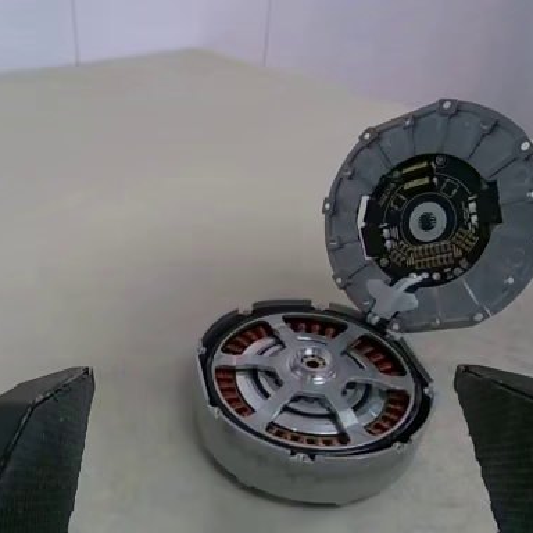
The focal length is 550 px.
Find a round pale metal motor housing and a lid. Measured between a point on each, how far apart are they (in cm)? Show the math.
Round pale metal motor housing: pixel (317, 403), depth ≈ 18.9 cm
Lid: pixel (437, 211), depth ≈ 19.3 cm
Difference across the image ≈ 8.0 cm
Depth difference = 19.3 − 18.9 = 0.4 cm
Distance = √(difference across the image² + depth difference²) = √(8.0² + 0.4²) = 8.0 cm
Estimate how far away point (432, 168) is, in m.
0.19
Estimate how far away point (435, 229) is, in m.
0.20
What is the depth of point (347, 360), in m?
0.20
